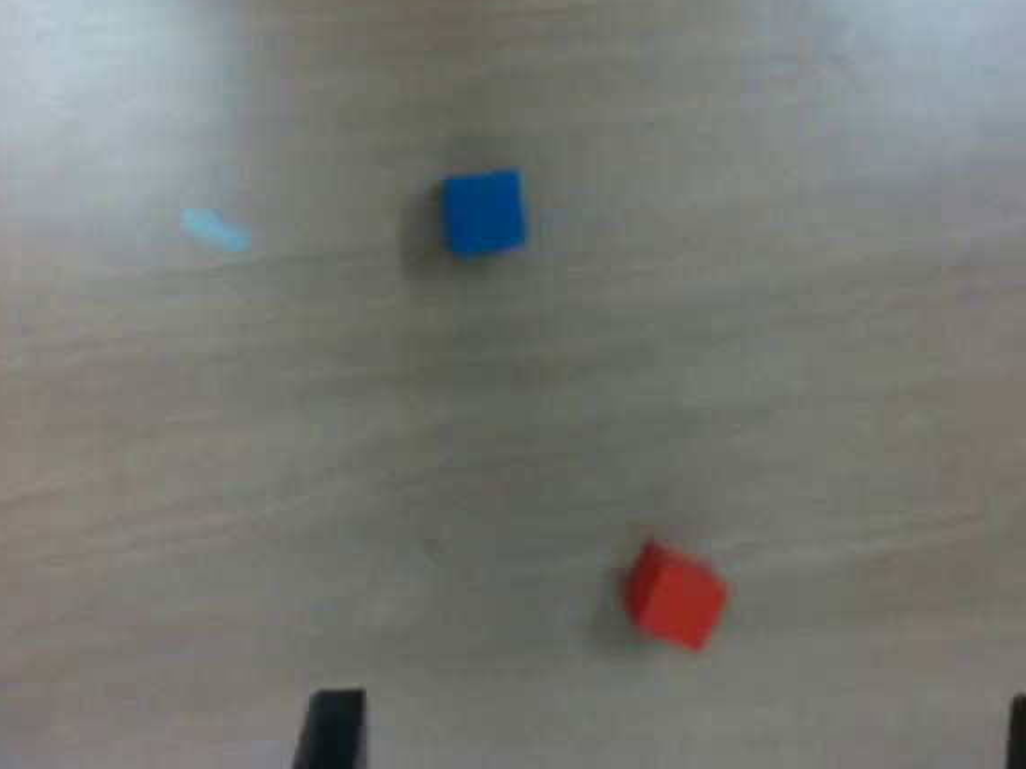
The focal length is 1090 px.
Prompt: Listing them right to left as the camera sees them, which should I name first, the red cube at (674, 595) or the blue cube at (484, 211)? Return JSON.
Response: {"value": "the red cube"}

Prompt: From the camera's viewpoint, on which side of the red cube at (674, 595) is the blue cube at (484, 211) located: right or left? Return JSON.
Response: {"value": "left"}

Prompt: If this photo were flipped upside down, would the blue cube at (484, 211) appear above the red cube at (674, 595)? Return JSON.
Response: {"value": "no"}

